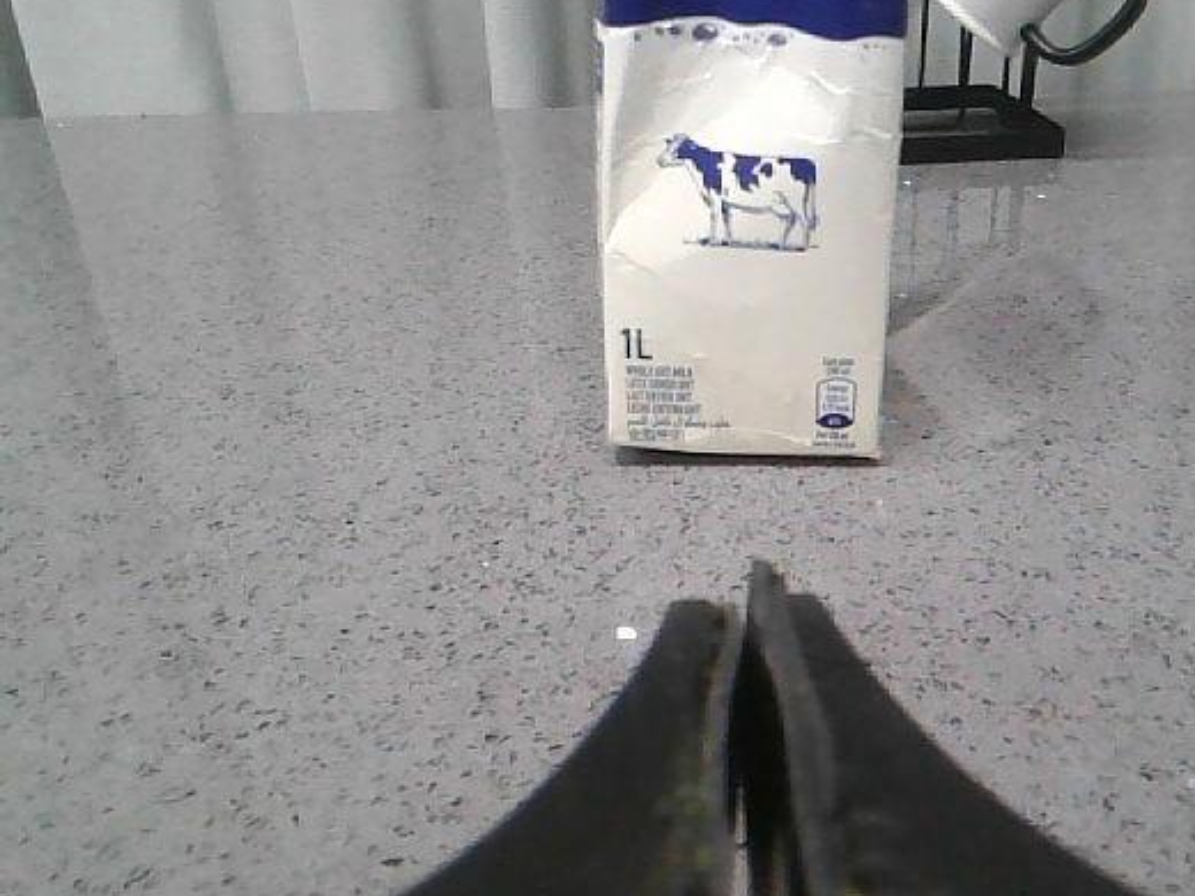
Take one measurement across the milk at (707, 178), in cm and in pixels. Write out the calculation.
True size ≈ 7.1 cm
Endpoints: (598, 176), (895, 184)
Size in the image = √((895 - 598)² + (184 - 176)²) = 297 px
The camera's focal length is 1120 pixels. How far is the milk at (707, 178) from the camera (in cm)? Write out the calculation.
Distance = focal length × true size / size in the image = 1120 × 7.1 / 297 = 26.8 cm
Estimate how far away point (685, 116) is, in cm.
26.6
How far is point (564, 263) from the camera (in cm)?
46.1
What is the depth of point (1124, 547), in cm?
26.5
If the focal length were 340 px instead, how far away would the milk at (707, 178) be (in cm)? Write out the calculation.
Distance = focal length × true size / size in the image = 340 × 7.1 / 297 = 8.1 cm
